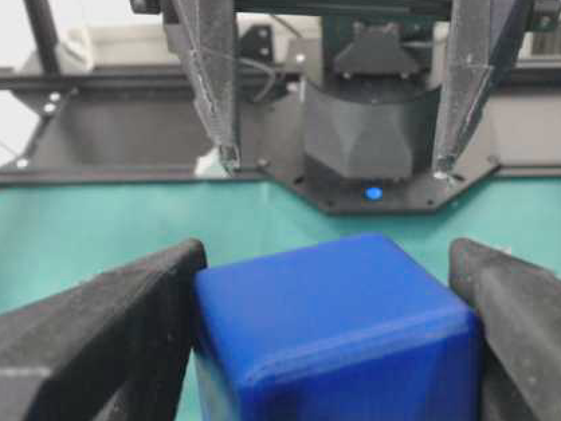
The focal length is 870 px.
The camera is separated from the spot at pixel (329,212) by 26.1 inches.
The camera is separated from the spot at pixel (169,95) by 32.1 inches.
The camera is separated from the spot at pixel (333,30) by 25.2 inches.
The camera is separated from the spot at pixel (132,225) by 26.9 inches.
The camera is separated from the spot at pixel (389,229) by 25.9 inches.
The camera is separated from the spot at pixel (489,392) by 5.0 inches.
